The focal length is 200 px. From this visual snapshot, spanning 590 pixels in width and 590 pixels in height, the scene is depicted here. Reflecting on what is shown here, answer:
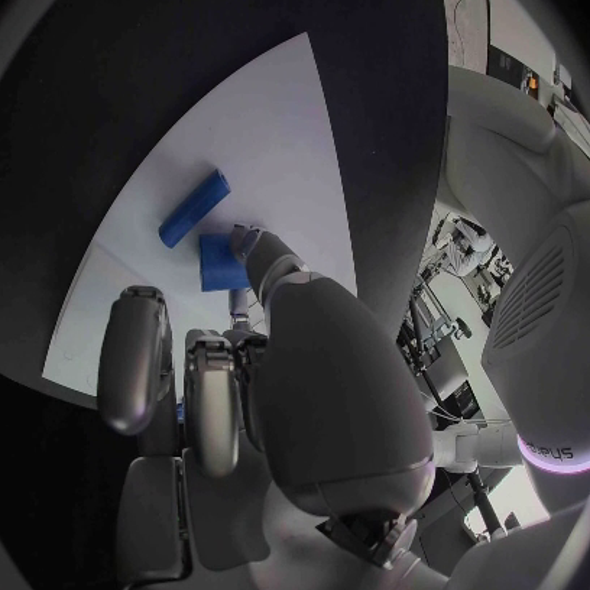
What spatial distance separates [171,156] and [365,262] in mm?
229

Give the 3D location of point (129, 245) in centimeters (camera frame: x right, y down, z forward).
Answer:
(-11.6, -3.0, 10.5)

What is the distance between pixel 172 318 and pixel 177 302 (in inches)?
0.73

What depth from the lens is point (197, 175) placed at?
0.340 feet

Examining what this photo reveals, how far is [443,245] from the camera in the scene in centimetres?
203.2

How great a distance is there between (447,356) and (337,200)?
171.1cm

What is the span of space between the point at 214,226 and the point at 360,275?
0.657ft

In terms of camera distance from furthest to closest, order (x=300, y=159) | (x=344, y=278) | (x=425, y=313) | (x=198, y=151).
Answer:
(x=425, y=313) → (x=344, y=278) → (x=300, y=159) → (x=198, y=151)

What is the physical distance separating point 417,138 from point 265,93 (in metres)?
0.154

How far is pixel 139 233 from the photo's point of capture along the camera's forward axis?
10.5 cm

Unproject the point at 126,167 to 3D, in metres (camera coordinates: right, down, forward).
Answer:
(-0.099, -0.064, 0.080)

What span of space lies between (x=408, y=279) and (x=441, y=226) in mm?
2207

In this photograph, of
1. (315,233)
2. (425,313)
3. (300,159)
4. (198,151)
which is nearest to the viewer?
(198,151)

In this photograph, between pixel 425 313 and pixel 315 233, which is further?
pixel 425 313

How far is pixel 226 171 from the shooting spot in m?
0.110

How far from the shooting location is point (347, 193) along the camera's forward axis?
16.4 centimetres

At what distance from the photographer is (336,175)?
147 millimetres

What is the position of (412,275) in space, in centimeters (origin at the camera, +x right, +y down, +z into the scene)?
(23.2, -3.3, 34.4)

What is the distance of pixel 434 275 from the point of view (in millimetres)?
2649

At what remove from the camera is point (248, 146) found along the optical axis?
106mm

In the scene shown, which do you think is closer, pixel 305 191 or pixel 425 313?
pixel 305 191

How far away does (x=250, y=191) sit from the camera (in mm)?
127

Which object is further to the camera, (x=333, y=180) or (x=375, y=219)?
(x=375, y=219)
